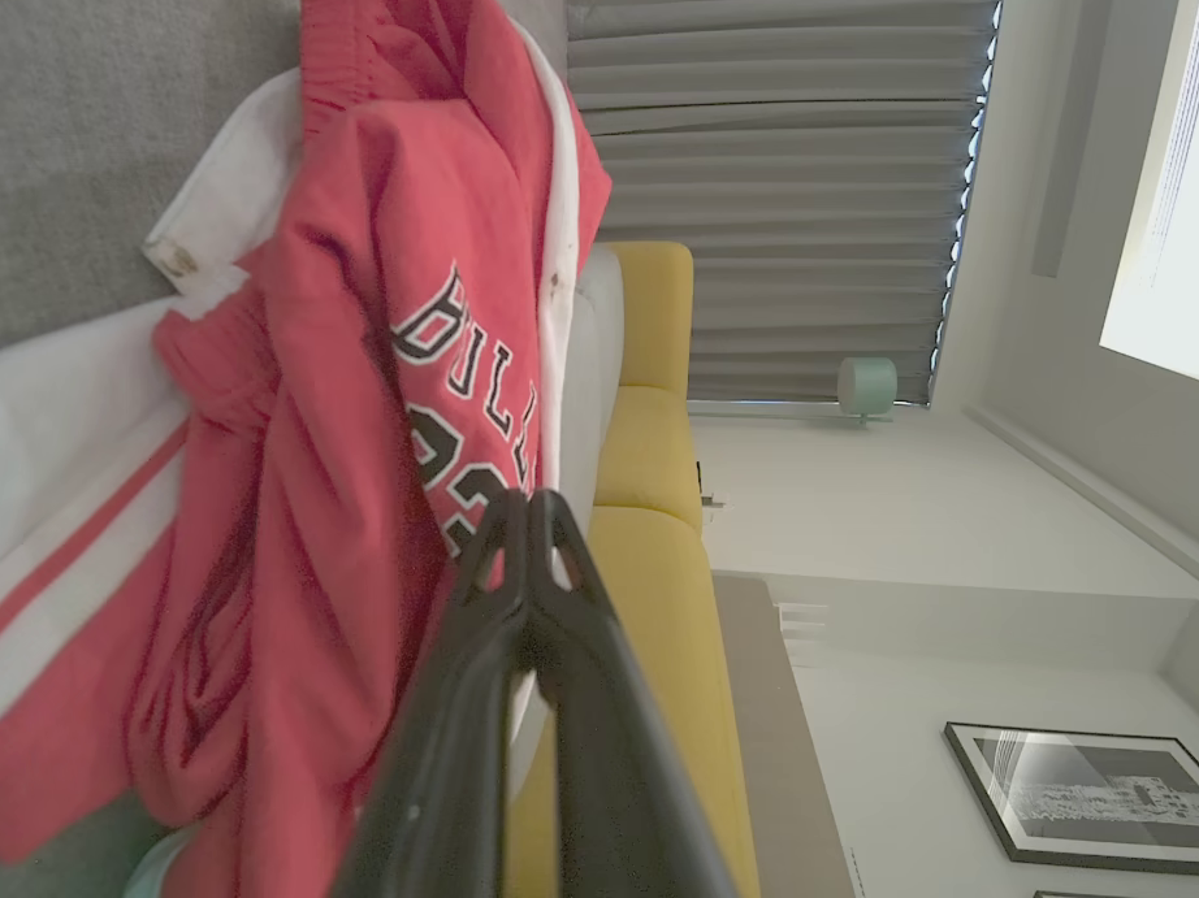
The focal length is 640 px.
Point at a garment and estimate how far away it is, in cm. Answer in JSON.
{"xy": [185, 668], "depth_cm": 11.6}
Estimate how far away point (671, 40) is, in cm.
308.8
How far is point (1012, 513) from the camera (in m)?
2.32
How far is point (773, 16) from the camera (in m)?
2.98
